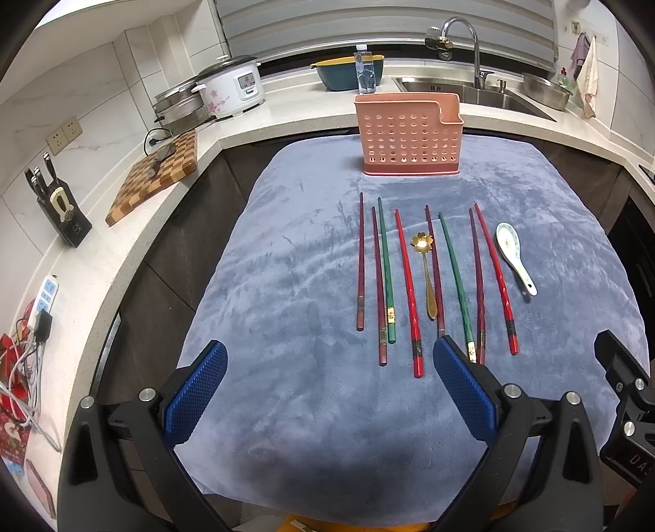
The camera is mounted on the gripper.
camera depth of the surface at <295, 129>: 60cm
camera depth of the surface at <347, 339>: 25cm
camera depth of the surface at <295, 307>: 29cm
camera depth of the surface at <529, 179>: 35cm
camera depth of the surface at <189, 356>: 27cm
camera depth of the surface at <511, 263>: 26cm
